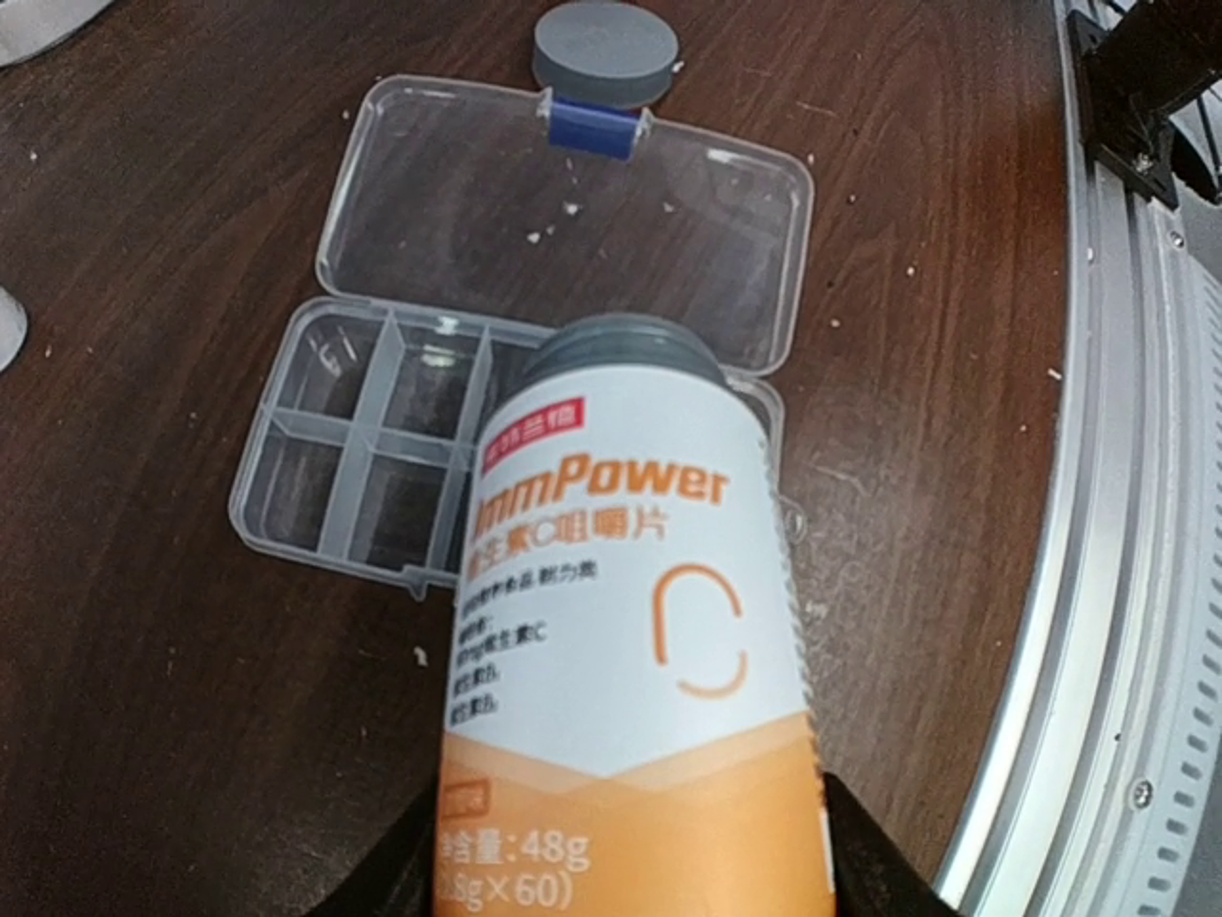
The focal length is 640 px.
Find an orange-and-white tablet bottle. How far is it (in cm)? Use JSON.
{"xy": [631, 633], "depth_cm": 6.7}
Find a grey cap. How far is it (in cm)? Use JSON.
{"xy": [608, 52], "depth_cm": 18.7}
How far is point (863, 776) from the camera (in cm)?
15.0
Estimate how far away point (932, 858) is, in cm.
14.6
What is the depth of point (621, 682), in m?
0.064
